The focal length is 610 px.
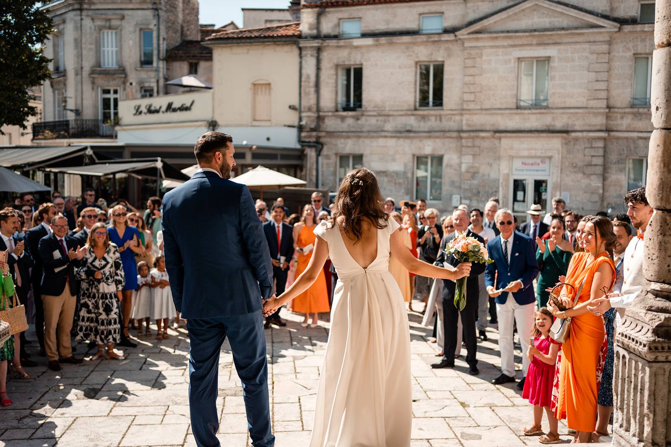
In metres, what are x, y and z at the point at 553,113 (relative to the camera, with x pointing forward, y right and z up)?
(21.78, 7.74, 3.92)

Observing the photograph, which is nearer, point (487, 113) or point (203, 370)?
point (203, 370)

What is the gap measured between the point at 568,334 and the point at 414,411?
1821 millimetres

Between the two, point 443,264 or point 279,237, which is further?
point 279,237

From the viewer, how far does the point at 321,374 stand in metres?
4.57

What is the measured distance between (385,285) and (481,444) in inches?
80.7

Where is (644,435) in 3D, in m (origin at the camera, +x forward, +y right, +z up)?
(3.91, 1.97, -1.35)

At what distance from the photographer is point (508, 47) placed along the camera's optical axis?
22.0m

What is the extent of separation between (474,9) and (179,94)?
1328 centimetres

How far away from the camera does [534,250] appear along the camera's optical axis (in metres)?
7.50

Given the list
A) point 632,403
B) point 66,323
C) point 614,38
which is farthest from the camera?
point 614,38

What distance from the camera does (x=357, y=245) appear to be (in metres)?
4.53

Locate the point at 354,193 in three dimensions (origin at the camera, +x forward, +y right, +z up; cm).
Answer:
(448, 14, 22)

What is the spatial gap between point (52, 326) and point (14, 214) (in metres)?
1.52

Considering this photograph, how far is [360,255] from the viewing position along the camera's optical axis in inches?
178

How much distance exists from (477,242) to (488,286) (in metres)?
2.05

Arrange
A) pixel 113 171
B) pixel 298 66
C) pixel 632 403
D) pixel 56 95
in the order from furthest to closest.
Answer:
pixel 56 95
pixel 298 66
pixel 113 171
pixel 632 403

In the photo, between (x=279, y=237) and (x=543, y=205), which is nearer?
(x=279, y=237)

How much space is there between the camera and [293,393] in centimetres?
693

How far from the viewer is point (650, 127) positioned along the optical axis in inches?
823

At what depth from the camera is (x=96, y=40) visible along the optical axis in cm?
3291

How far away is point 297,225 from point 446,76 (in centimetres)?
1408

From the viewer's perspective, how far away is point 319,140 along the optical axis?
24.9 meters
